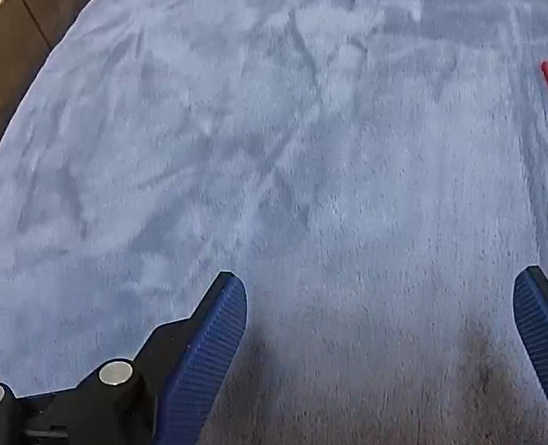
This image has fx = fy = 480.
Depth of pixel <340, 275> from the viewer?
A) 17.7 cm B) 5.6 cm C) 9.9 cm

A

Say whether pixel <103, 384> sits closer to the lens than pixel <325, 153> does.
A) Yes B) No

A

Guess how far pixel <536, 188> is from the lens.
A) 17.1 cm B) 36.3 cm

A

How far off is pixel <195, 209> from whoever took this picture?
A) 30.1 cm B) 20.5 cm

B

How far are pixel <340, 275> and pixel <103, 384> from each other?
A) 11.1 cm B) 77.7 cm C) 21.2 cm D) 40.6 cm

A

